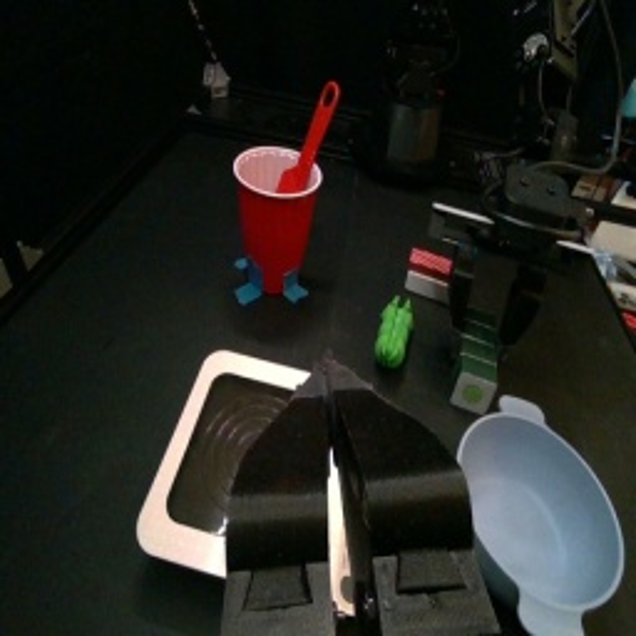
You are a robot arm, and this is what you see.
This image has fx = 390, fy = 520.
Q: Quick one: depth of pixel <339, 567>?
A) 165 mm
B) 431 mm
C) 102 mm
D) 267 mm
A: D
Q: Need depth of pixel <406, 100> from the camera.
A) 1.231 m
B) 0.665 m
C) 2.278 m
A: B
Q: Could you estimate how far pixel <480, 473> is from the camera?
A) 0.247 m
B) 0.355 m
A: B
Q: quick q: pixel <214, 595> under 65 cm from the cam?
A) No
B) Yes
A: B
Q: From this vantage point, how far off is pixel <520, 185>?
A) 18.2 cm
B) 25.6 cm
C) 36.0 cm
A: C
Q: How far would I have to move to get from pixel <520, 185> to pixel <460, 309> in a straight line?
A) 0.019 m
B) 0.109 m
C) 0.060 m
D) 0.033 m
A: B
